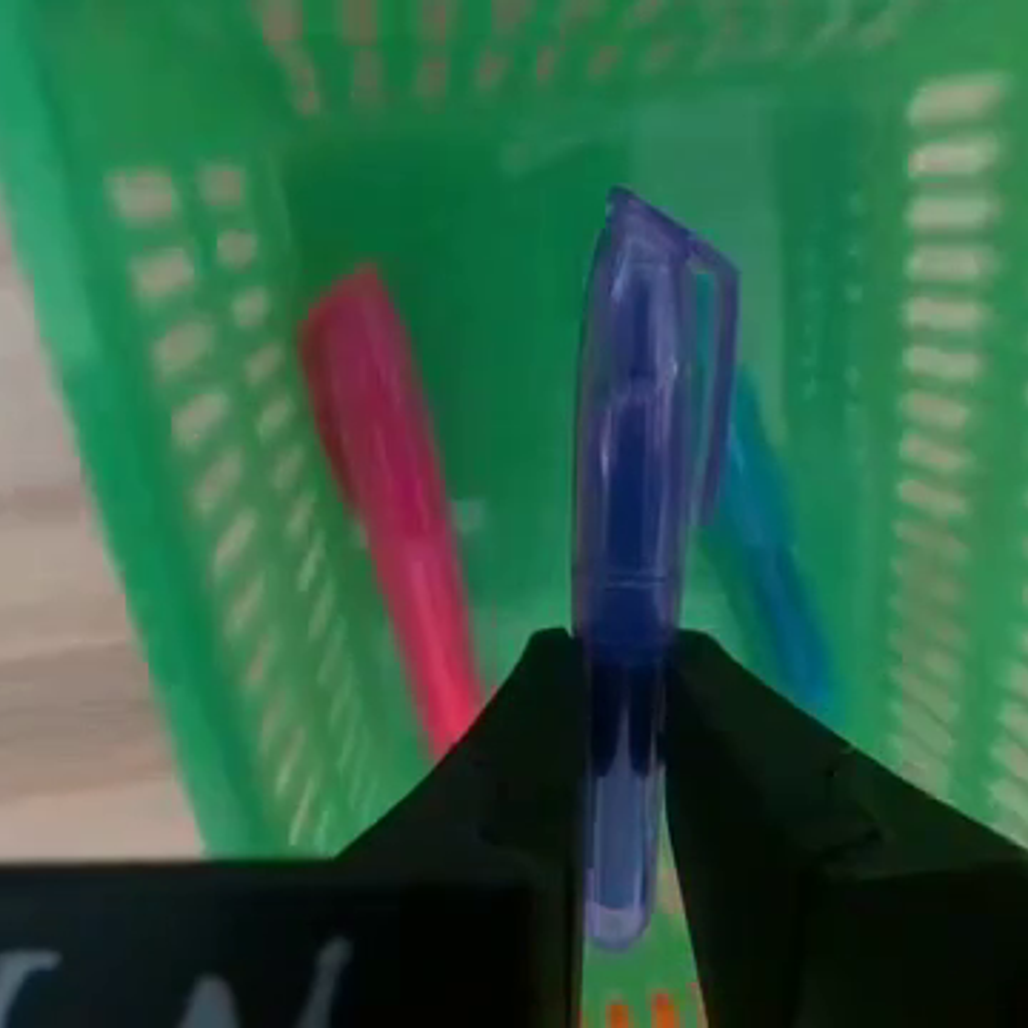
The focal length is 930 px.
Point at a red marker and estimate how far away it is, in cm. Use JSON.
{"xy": [398, 486], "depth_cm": 13.5}
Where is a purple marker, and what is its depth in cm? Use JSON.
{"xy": [638, 543], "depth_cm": 10.0}
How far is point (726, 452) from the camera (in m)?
0.143
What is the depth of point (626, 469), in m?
0.099
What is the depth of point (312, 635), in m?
0.130
